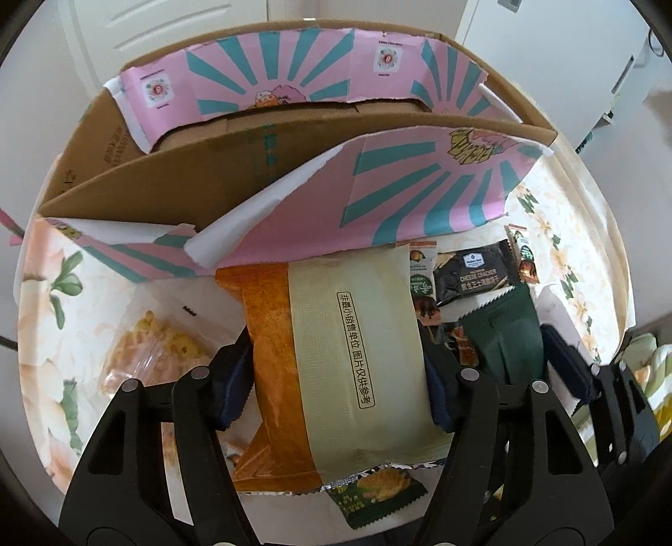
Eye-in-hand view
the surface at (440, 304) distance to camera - 16 cm
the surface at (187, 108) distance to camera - 19 cm
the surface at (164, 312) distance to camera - 14 cm
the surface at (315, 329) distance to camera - 9 cm
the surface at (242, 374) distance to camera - 8 cm
